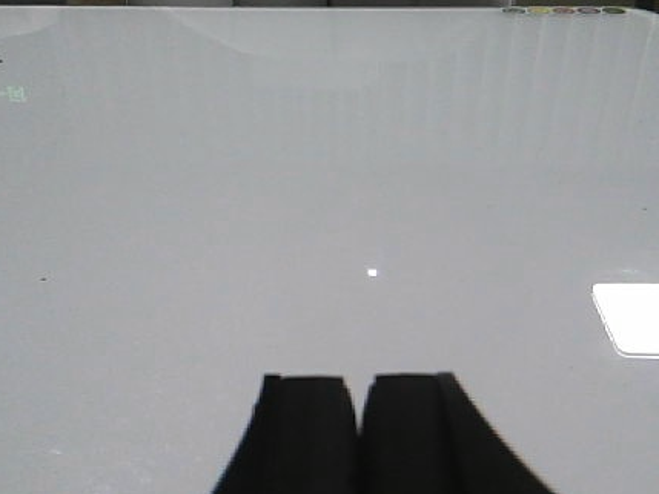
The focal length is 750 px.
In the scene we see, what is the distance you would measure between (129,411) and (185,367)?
0.112ft

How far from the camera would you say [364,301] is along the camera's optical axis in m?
0.40

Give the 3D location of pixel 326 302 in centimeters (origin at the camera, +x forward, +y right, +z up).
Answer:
(40.0, -0.2, -3.0)

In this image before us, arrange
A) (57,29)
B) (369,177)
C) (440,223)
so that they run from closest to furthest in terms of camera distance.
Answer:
1. (440,223)
2. (369,177)
3. (57,29)

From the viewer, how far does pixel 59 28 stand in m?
0.79

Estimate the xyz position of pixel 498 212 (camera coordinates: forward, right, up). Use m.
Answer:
(0.478, 0.107, 0.022)

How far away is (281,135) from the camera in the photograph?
0.57 m

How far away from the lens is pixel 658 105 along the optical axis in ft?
2.05

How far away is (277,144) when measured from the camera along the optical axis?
56.2 cm

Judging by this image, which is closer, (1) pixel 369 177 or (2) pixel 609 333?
(2) pixel 609 333

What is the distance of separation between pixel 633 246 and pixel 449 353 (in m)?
0.15

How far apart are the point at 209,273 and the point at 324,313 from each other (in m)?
0.07

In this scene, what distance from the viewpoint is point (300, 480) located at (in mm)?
88

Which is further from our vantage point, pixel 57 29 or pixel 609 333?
pixel 57 29

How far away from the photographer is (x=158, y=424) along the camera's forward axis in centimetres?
33.0

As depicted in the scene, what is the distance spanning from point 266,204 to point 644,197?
0.25 metres

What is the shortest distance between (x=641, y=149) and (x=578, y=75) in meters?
0.15

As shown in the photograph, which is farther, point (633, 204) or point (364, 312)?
point (633, 204)

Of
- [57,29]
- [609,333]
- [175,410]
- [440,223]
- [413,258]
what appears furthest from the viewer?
[57,29]

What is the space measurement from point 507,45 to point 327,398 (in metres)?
0.71

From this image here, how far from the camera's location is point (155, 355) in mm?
367

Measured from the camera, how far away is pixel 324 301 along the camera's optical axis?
400mm

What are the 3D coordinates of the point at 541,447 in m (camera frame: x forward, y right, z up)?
(0.317, 0.089, -0.084)
